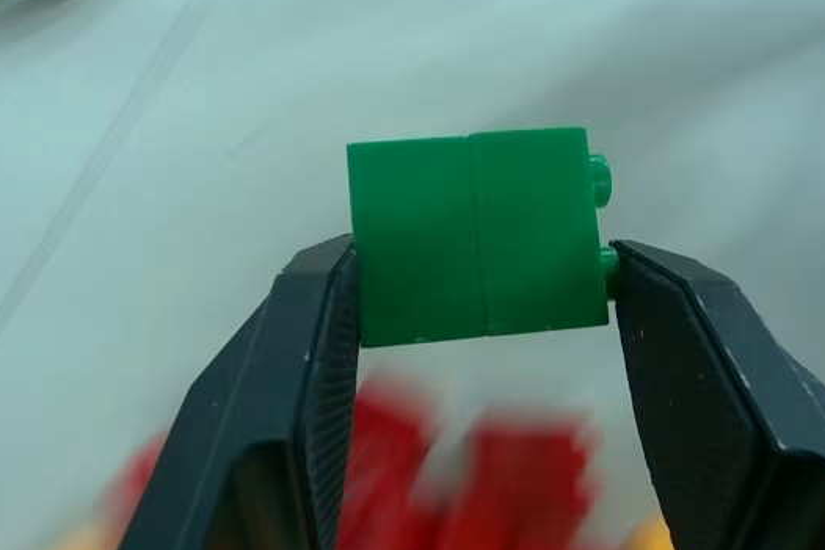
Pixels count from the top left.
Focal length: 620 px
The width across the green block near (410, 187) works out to 19 mm.
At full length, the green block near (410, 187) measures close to 31 mm.
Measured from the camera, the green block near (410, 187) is 98 mm away.
